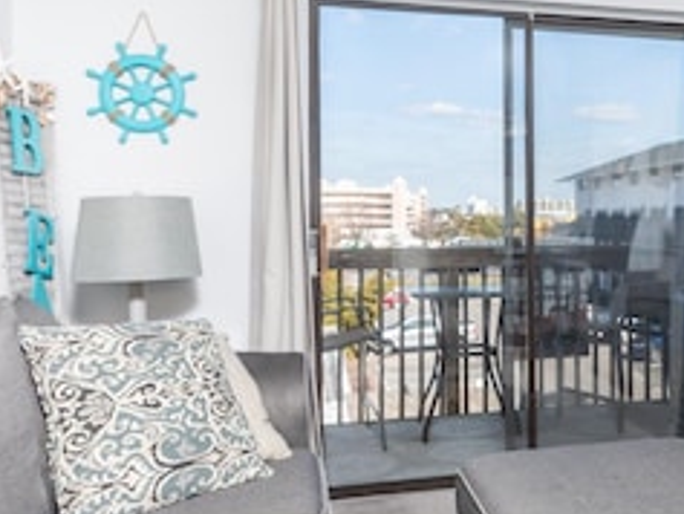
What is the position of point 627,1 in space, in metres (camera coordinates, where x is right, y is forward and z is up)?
(1.25, 3.36, 1.14)

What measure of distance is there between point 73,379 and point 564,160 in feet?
7.14

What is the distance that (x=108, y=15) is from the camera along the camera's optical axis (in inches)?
131

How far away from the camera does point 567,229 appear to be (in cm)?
349

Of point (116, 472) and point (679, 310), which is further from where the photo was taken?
point (679, 310)

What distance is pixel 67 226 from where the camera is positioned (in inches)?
134

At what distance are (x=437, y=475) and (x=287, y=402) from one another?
120 cm

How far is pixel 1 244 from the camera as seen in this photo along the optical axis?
2.91 metres

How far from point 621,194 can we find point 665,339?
28.7 inches

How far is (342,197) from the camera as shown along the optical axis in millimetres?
3485

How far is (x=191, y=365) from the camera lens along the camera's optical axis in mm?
2270

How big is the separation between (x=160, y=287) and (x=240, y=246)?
332mm

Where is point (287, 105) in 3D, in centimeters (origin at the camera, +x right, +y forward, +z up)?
(-17, 323, 58)

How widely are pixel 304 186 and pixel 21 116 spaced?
955 mm

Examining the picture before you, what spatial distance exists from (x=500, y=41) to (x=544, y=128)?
1.36 feet

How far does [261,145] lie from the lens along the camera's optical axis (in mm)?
3251

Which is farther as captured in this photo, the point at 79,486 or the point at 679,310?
the point at 679,310

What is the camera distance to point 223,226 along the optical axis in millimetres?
3392

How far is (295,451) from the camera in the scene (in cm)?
243

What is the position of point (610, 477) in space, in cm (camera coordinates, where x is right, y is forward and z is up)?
(63, 183, -53)
